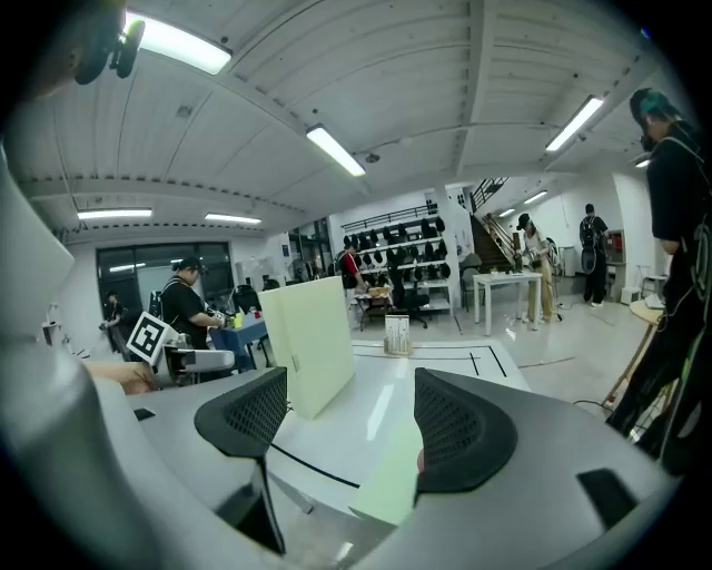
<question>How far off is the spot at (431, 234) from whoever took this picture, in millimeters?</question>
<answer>2866</answer>
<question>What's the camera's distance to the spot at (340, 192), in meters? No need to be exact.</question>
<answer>3.58</answer>
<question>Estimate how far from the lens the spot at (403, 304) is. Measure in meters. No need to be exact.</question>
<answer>2.81</answer>
